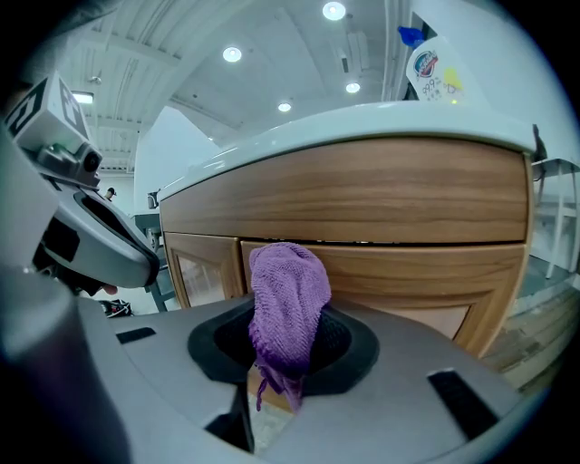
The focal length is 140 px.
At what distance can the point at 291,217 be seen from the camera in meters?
0.108

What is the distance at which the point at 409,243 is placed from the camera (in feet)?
0.237

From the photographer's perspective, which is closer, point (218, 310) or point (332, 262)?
point (218, 310)

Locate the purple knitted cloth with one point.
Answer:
(287, 314)

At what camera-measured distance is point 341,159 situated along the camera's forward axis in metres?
0.085

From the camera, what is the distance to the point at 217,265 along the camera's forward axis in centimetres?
16.7

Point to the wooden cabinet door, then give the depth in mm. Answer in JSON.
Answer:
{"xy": [408, 271], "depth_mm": 73}

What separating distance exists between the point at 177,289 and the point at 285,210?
0.373 metres

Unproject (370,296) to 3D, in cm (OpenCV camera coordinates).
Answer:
(6.3, 5.2, 8.7)

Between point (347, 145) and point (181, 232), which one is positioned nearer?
point (347, 145)

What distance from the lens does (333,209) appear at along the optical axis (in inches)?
3.64

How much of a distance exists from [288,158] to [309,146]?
0.019 metres

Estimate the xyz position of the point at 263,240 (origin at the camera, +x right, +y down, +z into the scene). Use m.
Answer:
(-0.022, 0.012, 0.126)

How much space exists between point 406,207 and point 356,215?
1.31 inches

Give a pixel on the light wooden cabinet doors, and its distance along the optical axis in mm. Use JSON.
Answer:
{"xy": [389, 271], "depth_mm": 79}

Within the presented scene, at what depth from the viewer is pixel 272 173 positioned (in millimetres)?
110

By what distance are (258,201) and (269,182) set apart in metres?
0.020

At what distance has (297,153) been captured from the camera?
0.321ft

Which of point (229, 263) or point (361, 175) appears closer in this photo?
point (361, 175)

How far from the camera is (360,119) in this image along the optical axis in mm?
70
